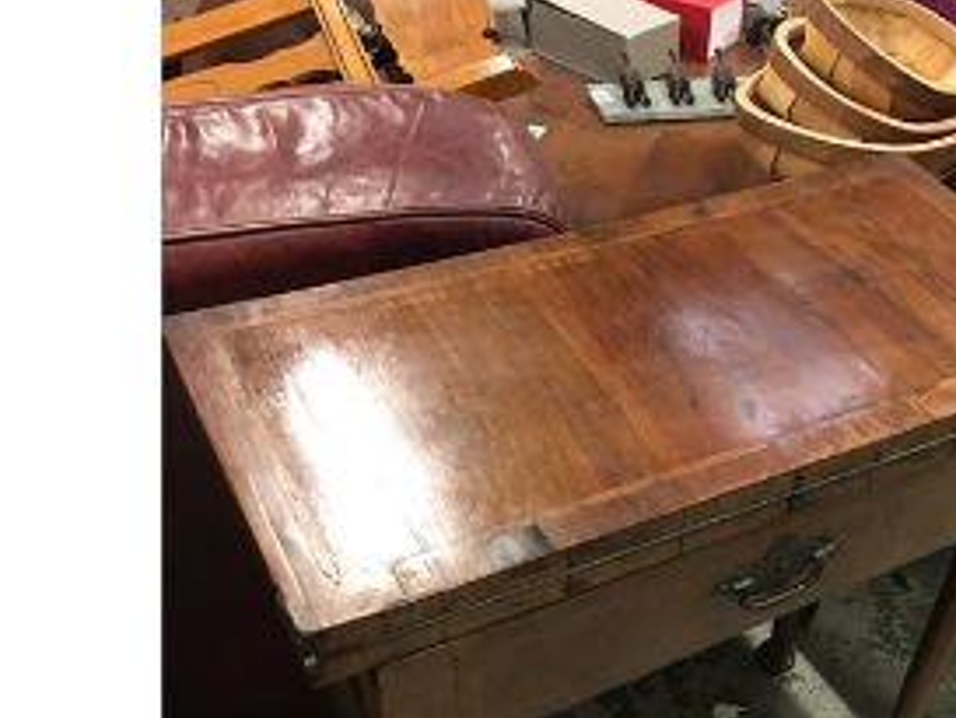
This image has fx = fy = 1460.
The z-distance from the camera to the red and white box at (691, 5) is 2.11 meters.
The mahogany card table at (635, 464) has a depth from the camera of 1.17 meters.
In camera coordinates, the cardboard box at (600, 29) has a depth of 2.02 meters.
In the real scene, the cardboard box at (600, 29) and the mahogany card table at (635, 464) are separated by 1.08 meters, point to point.
